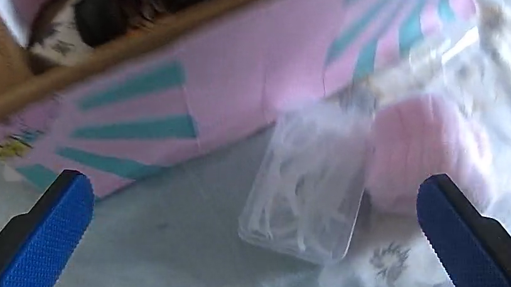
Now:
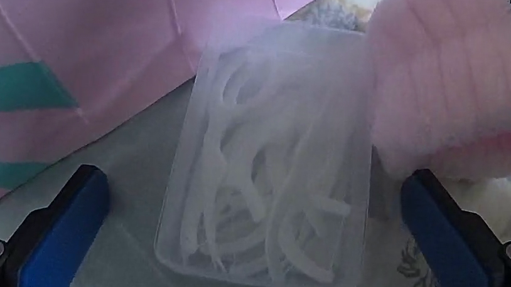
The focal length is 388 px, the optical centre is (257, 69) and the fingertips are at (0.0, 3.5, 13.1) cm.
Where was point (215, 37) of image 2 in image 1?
[287, 107]
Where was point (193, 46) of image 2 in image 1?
[274, 111]
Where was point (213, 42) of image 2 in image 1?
[285, 109]
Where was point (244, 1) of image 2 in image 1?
[306, 85]
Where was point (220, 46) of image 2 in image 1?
[286, 110]
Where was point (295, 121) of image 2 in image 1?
[324, 163]
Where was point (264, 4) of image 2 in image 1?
[317, 86]
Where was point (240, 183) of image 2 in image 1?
[288, 194]
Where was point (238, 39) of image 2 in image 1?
[299, 107]
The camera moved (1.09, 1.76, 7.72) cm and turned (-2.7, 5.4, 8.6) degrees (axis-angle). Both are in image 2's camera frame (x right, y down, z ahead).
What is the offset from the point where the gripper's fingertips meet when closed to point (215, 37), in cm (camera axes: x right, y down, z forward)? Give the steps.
Same point in image 1: (287, 107)
Lens distortion: small
With the camera's turn undone = (287, 107) rotated by (2.7, -5.4, -8.6) degrees = (254, 86)
Disparity in y = 86 − 37 = 49 px
Pixels from centre = 86 − 69 = 17 px
Depth = (focal length × move down − pixels from centre × move ahead) ÷ disparity = (388 × 1.76 − 17 × 7.72) ÷ 49 = (682.88 − 131.24) ÷ 49 = 551.64 ÷ 49 = 11.3 cm
Right of the camera = (x − centre x) × depth ÷ focal length = (215 − 257) × 11.3 ÷ 388 = -1.2 cm
Down from the camera = (y − centre y) × depth ÷ focal length = (37 − 69) × 11.3 ÷ 388 = -0.9 cm
Offset = (right, down, depth) − fingertips = (-1.2, -0.9, 11.3) − (0.0, 3.5, 13.1) = (-1.2, -4.4, -1.8) cm
If I closed now, would that point be between the fingertips? no
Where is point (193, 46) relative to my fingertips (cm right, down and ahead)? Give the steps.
Same point in image 1: (274, 111)
Lens distortion: small
With the camera's turn undone = (274, 111) rotated by (2.7, -5.4, -8.6) degrees = (242, 92)
Disparity in x = 242 − 193 = 49 px
Pixels from centre = 242 − 257 = -15 px
Depth = (focal length × move right − pixels from centre × move ahead) ÷ disparity = (388 × 1.09 − (-15) × 7.72) ÷ 49 = (422.92 − (-115.8)) ÷ 49 = 538.72 ÷ 49 = 11.0 cm
Right of the camera = (x − centre x) × depth ÷ focal length = (193 − 257) × 11.0 ÷ 388 = -1.8 cm
Down from the camera = (y − centre y) × depth ÷ focal length = (46 − 69) × 11.0 ÷ 388 = -0.7 cm
Offset = (right, down, depth) − fingertips = (-1.8, -0.7, 11.0) − (0.0, 3.5, 13.1) = (-1.8, -4.2, -2.1) cm
If I closed now, would that point be between the fingertips? no
